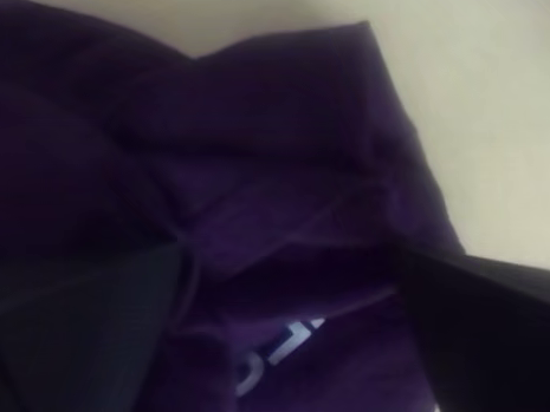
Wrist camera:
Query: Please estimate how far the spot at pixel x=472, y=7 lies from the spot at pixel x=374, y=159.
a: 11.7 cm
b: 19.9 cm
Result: a
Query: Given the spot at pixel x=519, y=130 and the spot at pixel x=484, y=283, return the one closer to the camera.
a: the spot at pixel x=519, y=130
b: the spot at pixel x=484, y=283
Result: b
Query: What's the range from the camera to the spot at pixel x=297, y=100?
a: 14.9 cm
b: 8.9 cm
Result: a
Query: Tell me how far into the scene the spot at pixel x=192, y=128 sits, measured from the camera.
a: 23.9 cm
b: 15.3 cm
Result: b
